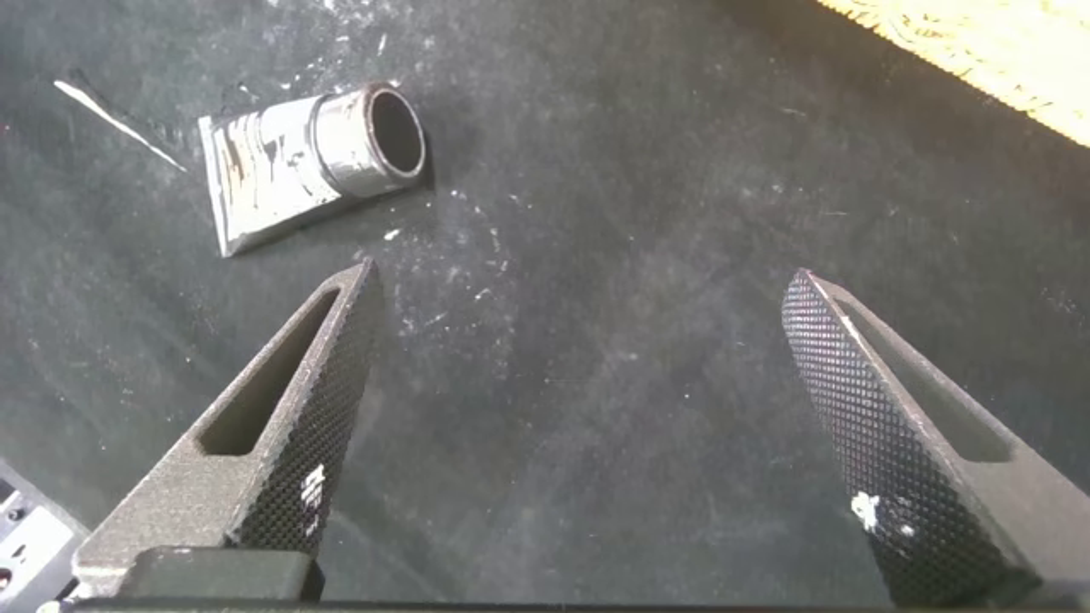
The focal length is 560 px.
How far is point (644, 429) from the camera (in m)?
0.262
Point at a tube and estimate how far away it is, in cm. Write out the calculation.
Location: (315, 154)
Edge pixels: (304, 99), (325, 210)
Size in pixels = sqrt((325 - 304)^2 + (210 - 99)^2) = 113 px
Real size ≈ 5.0 cm
Depth = focal length * real size / size in pixels = 560 * 5.0 / 113 = 24.8 cm
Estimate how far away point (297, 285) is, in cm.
29.7
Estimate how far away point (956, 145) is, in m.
0.227
